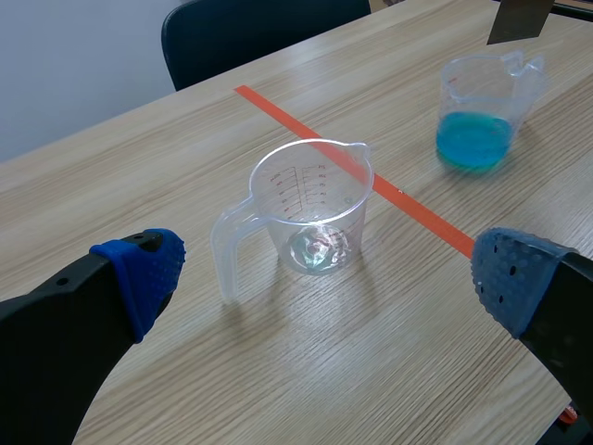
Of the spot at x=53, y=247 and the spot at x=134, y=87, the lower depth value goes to the spot at x=53, y=247.
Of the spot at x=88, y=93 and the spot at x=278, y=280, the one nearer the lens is the spot at x=278, y=280.
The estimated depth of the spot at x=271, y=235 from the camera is 29.5 cm.
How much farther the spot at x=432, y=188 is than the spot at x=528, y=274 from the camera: 29.3 cm.
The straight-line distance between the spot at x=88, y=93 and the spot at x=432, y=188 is 91.2 cm.
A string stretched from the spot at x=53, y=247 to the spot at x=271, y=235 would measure 25.6 cm.
